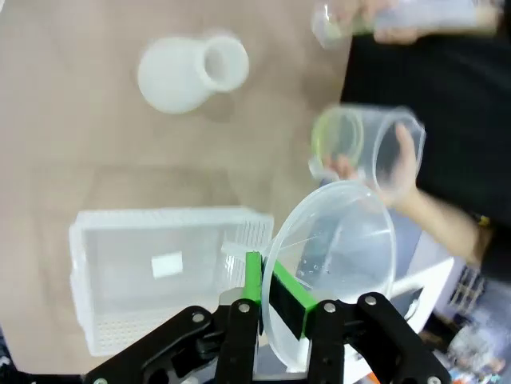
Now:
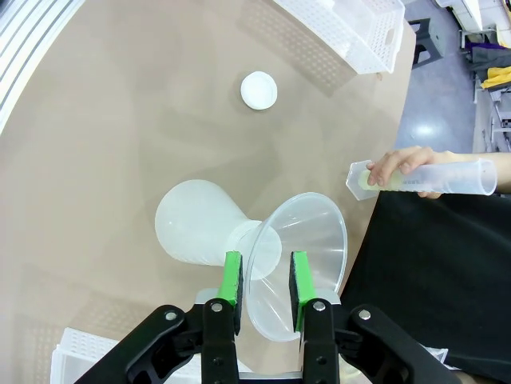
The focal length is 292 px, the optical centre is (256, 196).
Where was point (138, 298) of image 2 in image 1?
[138, 162]
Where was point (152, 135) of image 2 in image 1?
[121, 15]
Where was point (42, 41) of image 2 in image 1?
out of view
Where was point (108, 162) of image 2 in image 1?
[87, 49]
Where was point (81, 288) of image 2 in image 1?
[86, 167]
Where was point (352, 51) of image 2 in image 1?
out of view
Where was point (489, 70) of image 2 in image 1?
out of view
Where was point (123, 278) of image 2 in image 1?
[121, 146]
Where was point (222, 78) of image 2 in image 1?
out of view
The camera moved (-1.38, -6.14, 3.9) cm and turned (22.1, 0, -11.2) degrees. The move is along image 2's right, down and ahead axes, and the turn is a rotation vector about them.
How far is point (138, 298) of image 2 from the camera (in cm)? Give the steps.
Match in image 1: (138, 162)
Lens distortion: too large to triangulate
Depth by eye ≈ 33.4 cm
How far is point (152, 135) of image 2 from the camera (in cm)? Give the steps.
Match in image 1: (121, 15)
Lens distortion: too large to triangulate
Depth by eye ≈ 33.3 cm
